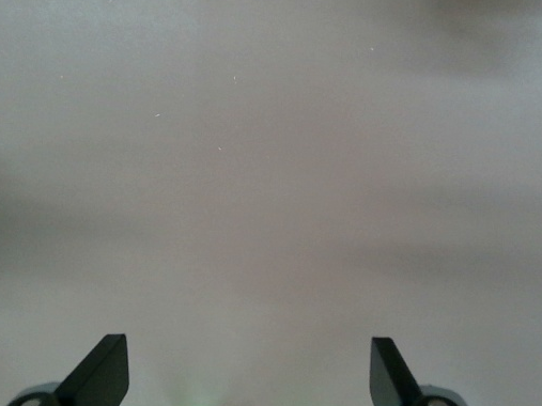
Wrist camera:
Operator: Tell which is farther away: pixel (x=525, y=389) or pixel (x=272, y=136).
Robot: pixel (x=525, y=389)
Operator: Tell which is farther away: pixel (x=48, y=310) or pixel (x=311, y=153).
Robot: pixel (x=48, y=310)
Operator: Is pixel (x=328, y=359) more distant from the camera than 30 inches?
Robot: no
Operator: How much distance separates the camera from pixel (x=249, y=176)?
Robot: 21.8 inches
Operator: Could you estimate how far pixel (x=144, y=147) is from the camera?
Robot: 21.7 inches
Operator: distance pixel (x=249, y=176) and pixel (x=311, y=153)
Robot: 3.5 inches
